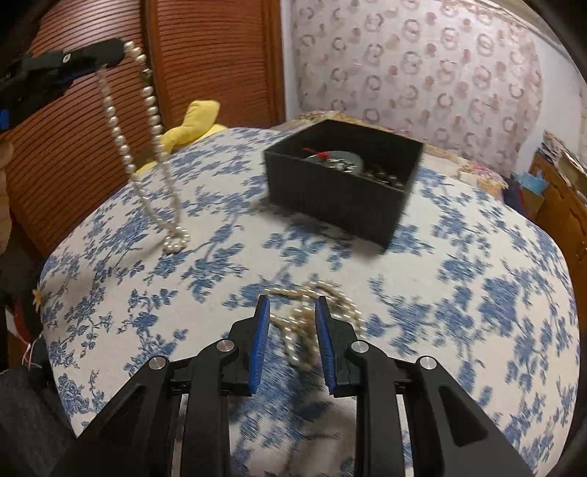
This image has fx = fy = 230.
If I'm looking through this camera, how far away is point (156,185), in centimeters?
Around 28.2 centimeters.

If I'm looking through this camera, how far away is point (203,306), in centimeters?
Around 15.0 centimeters.

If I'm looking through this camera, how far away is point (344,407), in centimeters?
Around 10.1 centimeters.

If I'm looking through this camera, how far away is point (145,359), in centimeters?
Around 12.0 centimeters.

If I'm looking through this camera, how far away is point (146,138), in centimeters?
Around 67.9 centimeters.

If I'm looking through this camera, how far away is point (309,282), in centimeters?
Around 15.8 centimeters.

